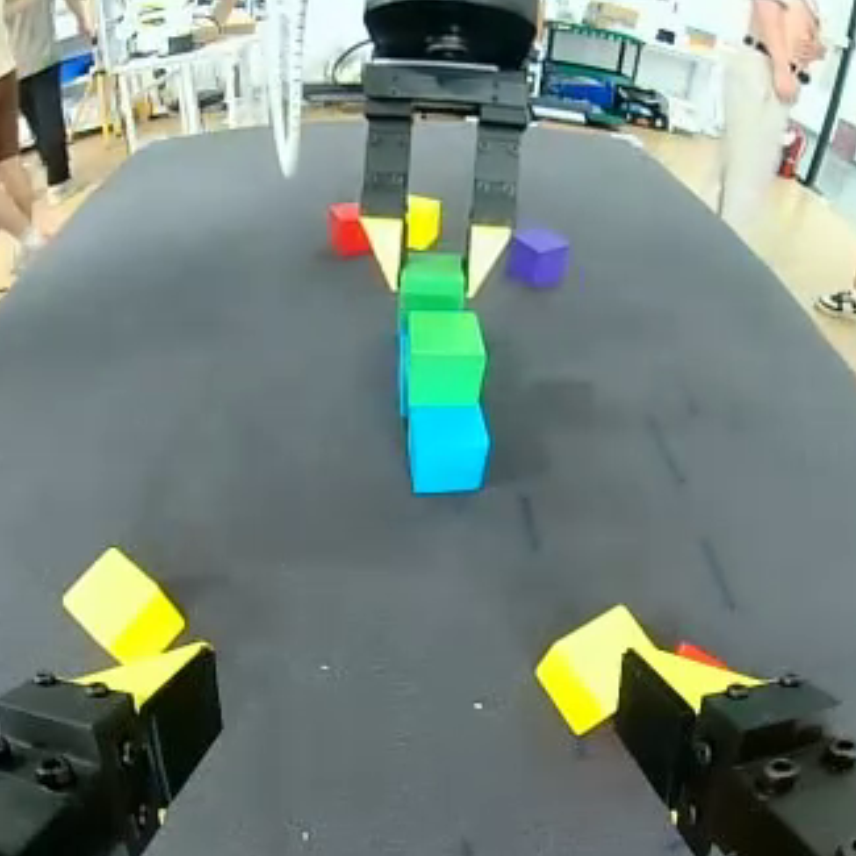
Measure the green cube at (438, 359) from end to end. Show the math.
True span ~ 3.0 cm
Opposite edges: (409, 359), (485, 359)
Span in the image = 485 - 409 = 76 px
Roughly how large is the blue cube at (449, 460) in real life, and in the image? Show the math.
True span ~ 3.6 cm
Opposite edges: (449, 406), (449, 491)
Span in the image = 491 - 406 = 85 px
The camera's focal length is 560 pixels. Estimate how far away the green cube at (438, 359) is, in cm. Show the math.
Distance from the camera = focal length * true span / span in the image = 560 * 3.0 / 76 = 22.1 cm
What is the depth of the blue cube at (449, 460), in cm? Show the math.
Distance from the camera = focal length * true span / span in the image = 560 * 3.6 / 85 = 23.7 cm
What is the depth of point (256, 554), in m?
0.219
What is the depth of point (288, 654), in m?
0.192
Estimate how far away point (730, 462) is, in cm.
26.8
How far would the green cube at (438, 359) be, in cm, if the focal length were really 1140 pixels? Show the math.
Distance from the camera = focal length * true span / span in the image = 1140 * 3.0 / 76 = 45.0 cm
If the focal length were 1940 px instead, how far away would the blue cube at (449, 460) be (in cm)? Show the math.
Distance from the camera = focal length * true span / span in the image = 1940 * 3.6 / 85 = 82.2 cm
